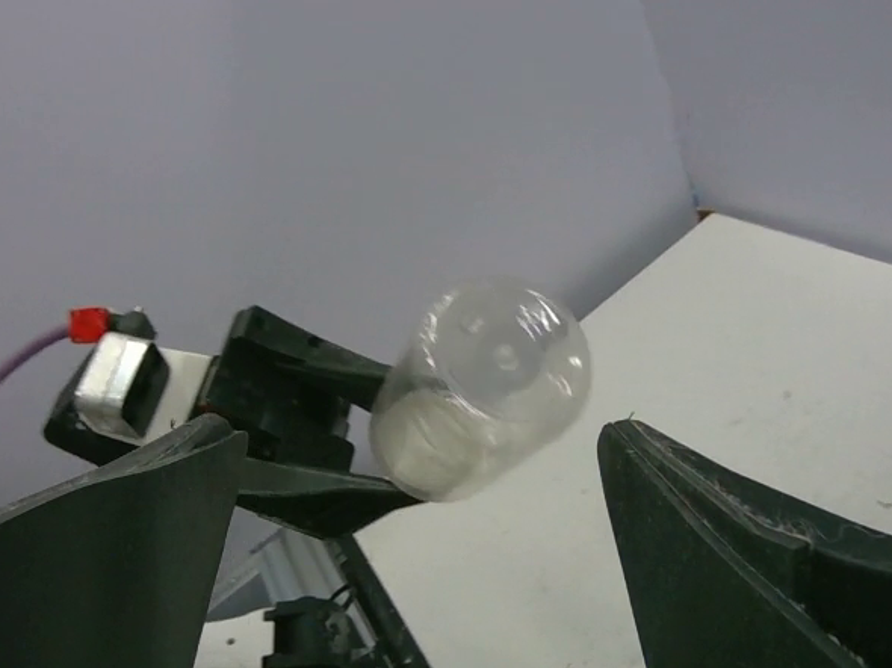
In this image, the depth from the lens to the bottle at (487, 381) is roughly 237 mm.
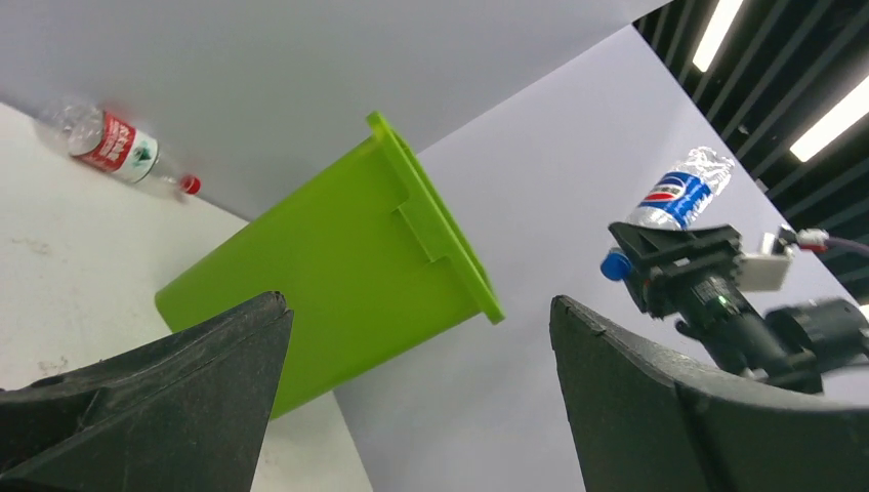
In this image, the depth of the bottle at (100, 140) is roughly 575 mm.
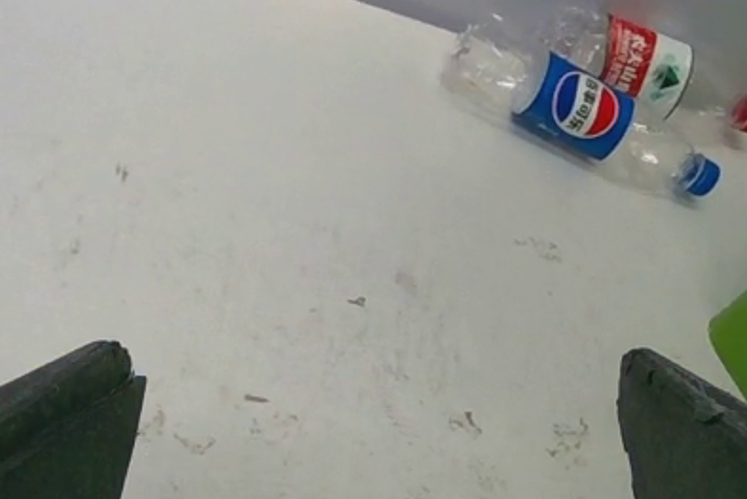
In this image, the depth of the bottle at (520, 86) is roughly 629 mm.
